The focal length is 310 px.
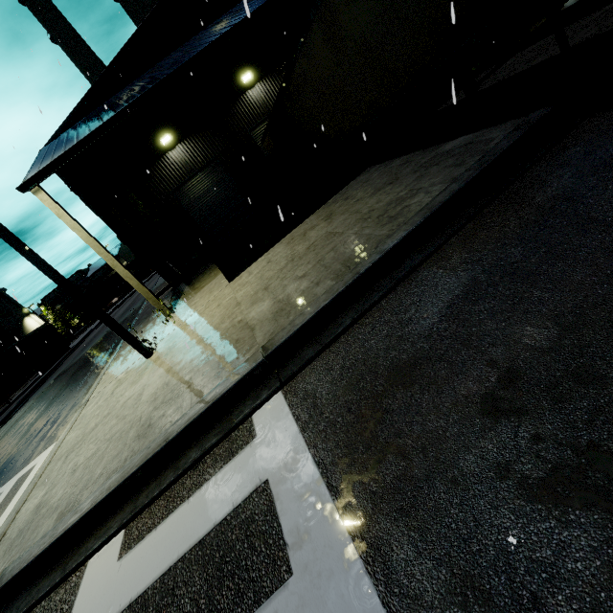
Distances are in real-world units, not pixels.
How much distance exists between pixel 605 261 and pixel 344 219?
475 cm

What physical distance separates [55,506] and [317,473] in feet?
14.9

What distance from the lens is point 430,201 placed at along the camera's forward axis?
4.48 m

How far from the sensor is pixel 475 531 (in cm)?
162

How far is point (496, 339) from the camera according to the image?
95.4 inches

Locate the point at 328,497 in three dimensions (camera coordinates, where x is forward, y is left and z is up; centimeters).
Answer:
(228, -16, -142)

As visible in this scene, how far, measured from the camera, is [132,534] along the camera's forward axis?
3340 millimetres

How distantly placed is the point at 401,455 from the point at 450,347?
3.33ft

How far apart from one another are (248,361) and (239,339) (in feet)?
3.13

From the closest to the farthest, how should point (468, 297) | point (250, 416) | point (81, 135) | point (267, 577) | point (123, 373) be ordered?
point (267, 577) < point (468, 297) < point (250, 416) < point (123, 373) < point (81, 135)

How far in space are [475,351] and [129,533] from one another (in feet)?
13.3

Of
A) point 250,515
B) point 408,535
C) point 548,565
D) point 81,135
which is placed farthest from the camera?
point 81,135

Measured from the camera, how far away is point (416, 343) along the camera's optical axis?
292 cm

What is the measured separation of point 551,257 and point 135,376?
8052mm

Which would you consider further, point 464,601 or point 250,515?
point 250,515

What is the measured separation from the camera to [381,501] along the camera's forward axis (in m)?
2.03

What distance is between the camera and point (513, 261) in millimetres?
2953

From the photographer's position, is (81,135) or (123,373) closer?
(123,373)

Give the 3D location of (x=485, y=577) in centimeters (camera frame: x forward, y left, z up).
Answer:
(148, -86, -130)

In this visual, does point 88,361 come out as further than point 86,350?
No

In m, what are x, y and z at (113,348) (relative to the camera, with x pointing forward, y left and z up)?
(15.45, 9.73, -2.10)

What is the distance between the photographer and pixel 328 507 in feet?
7.29

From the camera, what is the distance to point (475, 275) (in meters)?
3.14
